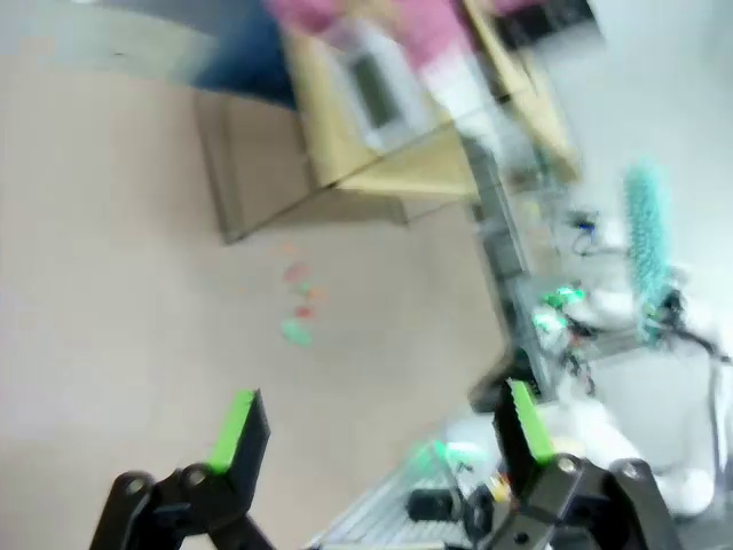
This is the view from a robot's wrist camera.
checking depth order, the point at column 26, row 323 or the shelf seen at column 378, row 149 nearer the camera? Should be the point at column 26, row 323.
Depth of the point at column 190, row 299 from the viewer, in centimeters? Close to 39.5 centimeters.
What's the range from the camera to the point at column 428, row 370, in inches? 30.1 inches from the camera.
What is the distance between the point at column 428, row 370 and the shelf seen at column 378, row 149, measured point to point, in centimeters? My estimate is 45.4 centimeters.
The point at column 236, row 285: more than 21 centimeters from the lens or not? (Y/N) Y
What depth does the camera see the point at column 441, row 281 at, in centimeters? The camera is 91.4 centimeters from the point at column 441, row 281.
